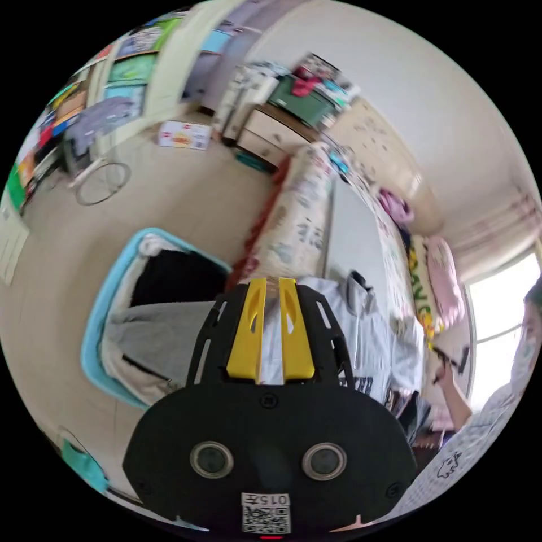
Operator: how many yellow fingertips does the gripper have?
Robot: two of them
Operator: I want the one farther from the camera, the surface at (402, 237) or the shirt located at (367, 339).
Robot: surface at (402, 237)
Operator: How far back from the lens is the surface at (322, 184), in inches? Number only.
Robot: 23.4
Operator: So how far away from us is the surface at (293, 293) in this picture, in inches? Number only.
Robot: 4.2
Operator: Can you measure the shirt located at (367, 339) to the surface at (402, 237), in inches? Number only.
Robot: 51.2
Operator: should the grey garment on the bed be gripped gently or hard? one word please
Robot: gently
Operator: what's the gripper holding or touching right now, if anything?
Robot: it looks like it's over the light grey clothing on the bed, but i can't tell if it's actually touching it.
